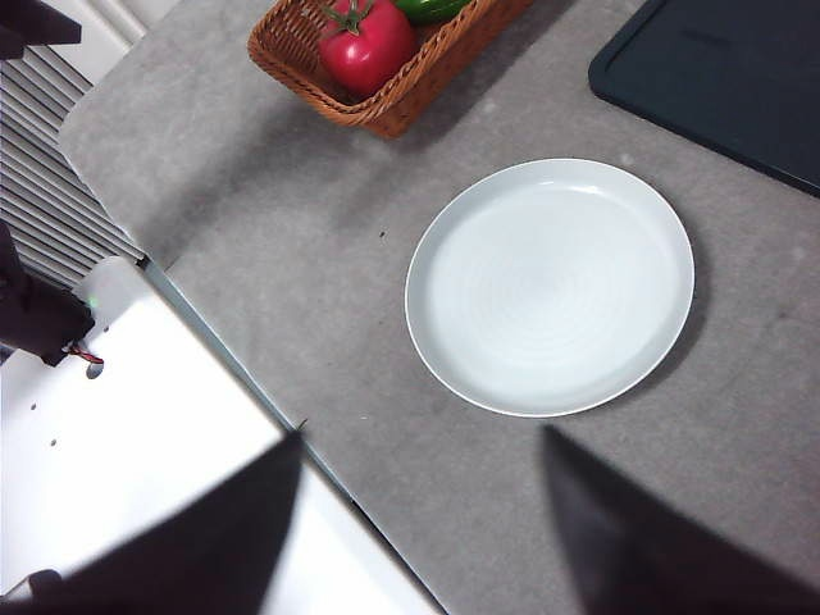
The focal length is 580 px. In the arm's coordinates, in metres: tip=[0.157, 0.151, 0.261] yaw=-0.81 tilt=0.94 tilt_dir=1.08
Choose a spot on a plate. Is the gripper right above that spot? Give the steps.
Plate: pixel (551, 286)
Where the gripper would land: (586, 557)
Error right in the image ~ 0.000 m
Error up in the image ~ 0.167 m
Image right, in the arm's axes = (cos(yaw), sin(yaw)) = (cos(-0.81), sin(-0.81)) = (0.689, -0.724)
Image up, in the arm's axes = (-sin(yaw), cos(yaw)) = (0.724, 0.689)
Move = error right * image right + error up * image up = 0.000 * (0.689, -0.724) + 0.167 * (0.724, 0.689) = (0.121, 0.115) m
Target = tip + move = (0.157, 0.151) + (0.121, 0.115) = (0.278, 0.266) m
Length of the move = sqrt(0.121**2 + 0.115**2) = 0.167 m
Lined up (within 0.02 m)? 0.167 >= 0.02, so no
